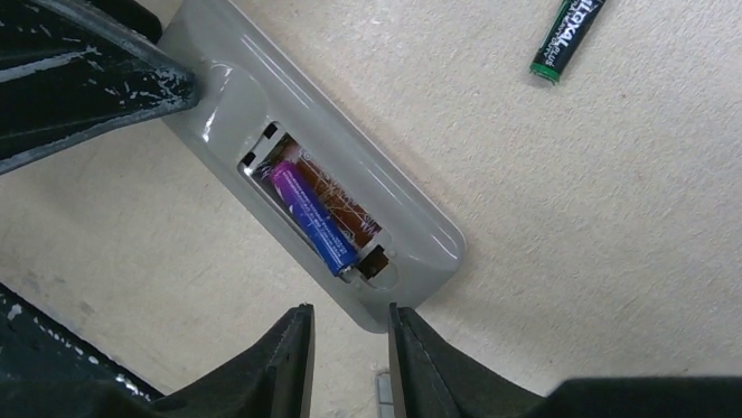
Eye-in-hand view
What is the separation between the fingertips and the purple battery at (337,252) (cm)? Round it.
2 cm
